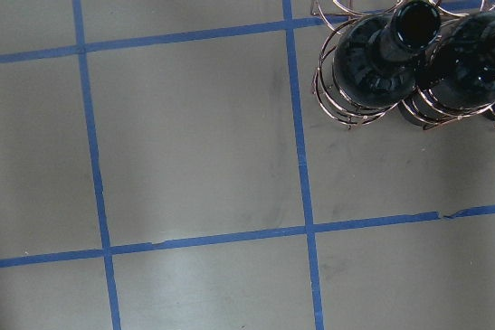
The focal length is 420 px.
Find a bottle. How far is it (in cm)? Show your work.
Position in the image: (376, 58)
Edges: (345, 33), (418, 64)
Apparent span = sqrt((418 - 345)^2 + (64 - 33)^2) = 79 px
Real span ≈ 6.1 cm
Distance from the camera = focal length * real span / apparent span = 420 * 6.1 / 79 = 32.4 cm
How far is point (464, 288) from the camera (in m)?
0.50
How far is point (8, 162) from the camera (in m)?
0.49
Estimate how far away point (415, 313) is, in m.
0.51
